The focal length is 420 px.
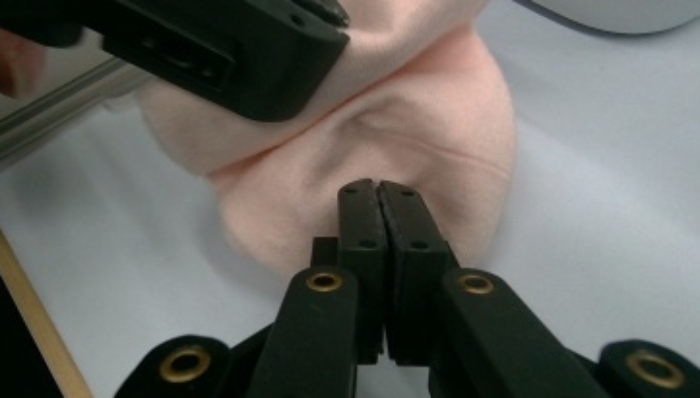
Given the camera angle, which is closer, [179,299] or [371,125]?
[371,125]

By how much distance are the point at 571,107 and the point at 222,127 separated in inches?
4.11

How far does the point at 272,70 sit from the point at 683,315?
0.346 feet

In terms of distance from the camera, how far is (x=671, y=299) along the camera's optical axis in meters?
0.099

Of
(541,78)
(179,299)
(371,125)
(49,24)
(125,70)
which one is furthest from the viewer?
(125,70)

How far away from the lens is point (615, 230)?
0.110m

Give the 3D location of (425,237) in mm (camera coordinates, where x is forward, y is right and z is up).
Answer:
(67, 12, -6)

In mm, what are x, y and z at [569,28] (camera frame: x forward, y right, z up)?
(149, 77, 60)

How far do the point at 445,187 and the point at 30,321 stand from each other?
0.123 m

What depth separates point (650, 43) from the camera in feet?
0.461

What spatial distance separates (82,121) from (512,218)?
0.155m

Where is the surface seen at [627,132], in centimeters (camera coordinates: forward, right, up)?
(12.4, 8.1, 1.9)

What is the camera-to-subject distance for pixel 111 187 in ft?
0.455

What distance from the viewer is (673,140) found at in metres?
0.121

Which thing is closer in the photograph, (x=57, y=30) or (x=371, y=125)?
(x=57, y=30)

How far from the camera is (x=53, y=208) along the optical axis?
0.137 m

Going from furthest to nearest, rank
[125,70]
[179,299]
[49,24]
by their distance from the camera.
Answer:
1. [125,70]
2. [179,299]
3. [49,24]

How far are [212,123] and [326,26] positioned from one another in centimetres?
3.4

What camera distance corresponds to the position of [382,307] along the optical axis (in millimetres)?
66

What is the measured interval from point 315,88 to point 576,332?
8.1cm

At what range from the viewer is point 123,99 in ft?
0.524

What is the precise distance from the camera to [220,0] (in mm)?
69

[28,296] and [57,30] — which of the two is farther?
[28,296]
